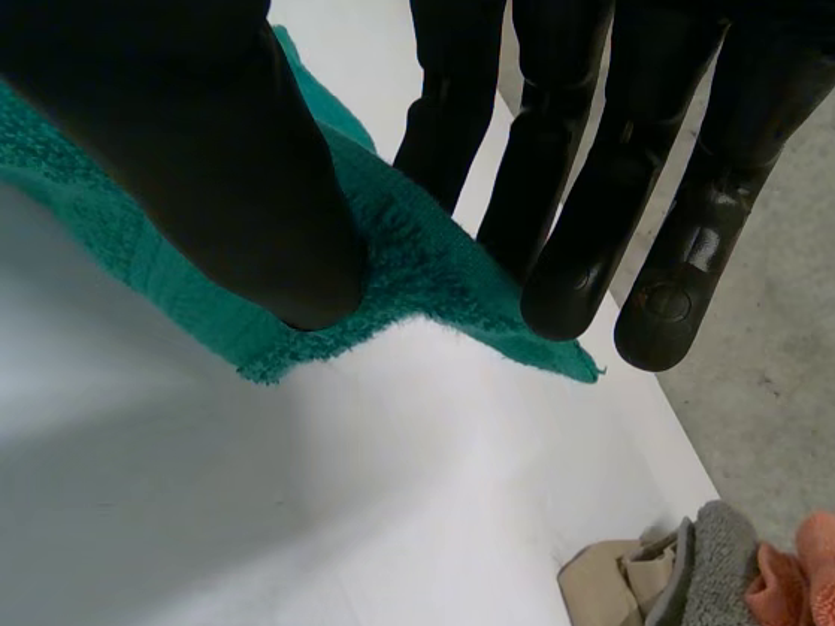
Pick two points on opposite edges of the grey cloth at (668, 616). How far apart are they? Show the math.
Actual size ≈ 2.0 cm
Edges: (647, 615), (682, 618)
Size in pixels = √((682 − 647)² + (618 − 615)²) = 35 px
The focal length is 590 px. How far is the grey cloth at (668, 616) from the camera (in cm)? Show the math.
Depth = focal length × actual size / size in pixels = 590 × 2.0 / 35 = 33.7 cm
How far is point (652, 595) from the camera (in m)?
0.34
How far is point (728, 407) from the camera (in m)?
0.67
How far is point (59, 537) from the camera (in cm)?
17.3
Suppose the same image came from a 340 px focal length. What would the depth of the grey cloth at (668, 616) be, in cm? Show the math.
Depth = focal length × actual size / size in pixels = 340 × 2.0 / 35 = 19.4 cm
